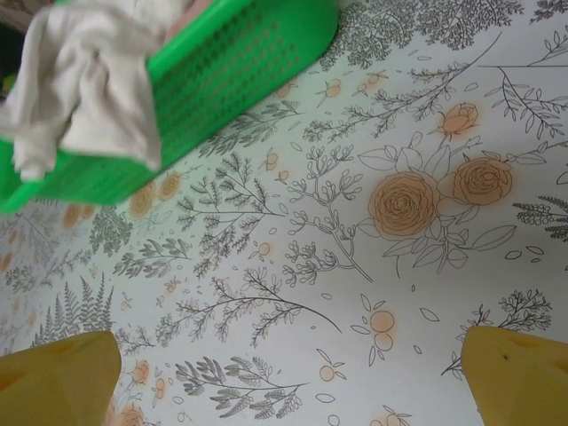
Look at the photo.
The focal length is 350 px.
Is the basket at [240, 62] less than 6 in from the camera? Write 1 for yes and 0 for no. 0
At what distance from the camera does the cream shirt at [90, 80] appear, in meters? Close to 0.216 m.
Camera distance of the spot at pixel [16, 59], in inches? That's 14.5 in.
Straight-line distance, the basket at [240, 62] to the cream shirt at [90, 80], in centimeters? About 9.9 cm.
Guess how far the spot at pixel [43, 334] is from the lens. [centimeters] 37.8 cm, roughly.
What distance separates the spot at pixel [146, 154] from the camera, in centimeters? Around 22.3 cm.
